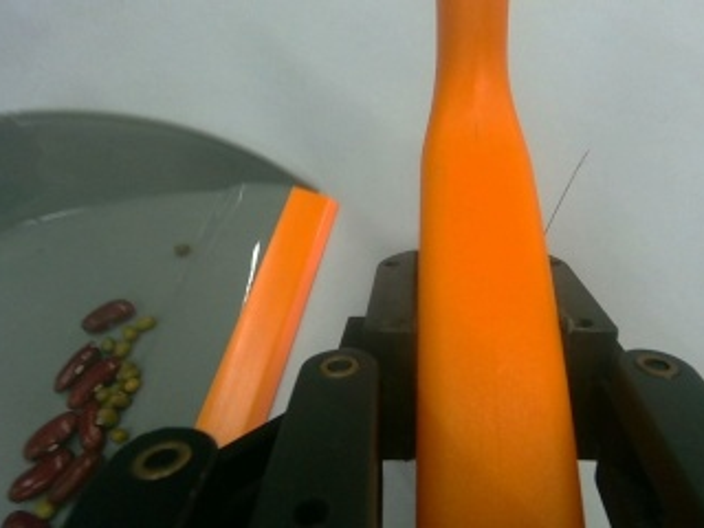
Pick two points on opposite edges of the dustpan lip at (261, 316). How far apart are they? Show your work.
Physical size: about 1.8 cm
Endpoints: (242, 309), (298, 329)
Size in pixels = sqrt((298 - 242)^2 + (329 - 309)^2) = 59 px
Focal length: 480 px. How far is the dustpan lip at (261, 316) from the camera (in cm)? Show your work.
Depth = focal length * physical size / size in pixels = 480 * 1.8 / 59 = 14.6 cm
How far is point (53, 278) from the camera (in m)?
0.160
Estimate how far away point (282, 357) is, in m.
0.145
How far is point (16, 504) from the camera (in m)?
0.128
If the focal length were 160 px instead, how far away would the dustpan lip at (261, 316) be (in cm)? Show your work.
Depth = focal length * physical size / size in pixels = 160 * 1.8 / 59 = 4.9 cm
